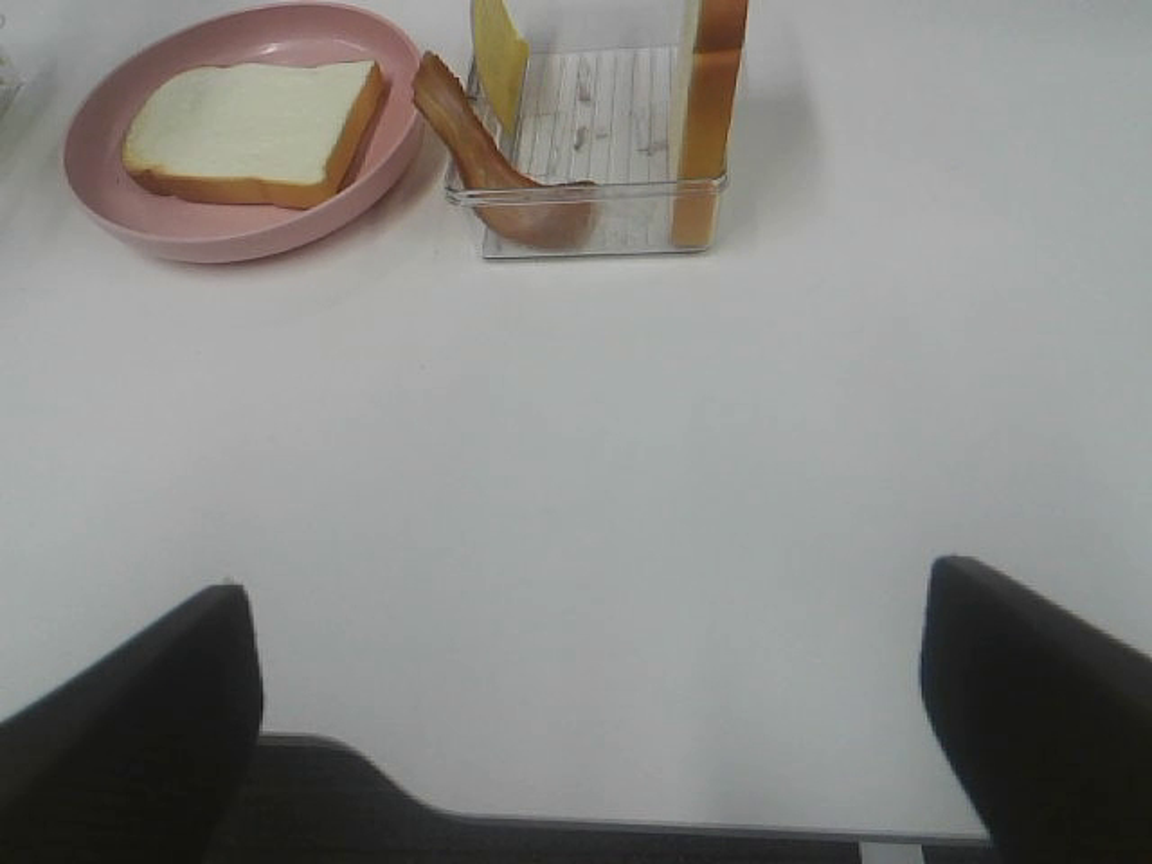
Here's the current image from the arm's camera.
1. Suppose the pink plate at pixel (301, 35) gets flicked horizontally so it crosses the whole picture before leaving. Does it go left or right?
right
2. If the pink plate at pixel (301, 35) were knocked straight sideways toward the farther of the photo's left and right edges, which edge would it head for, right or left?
right
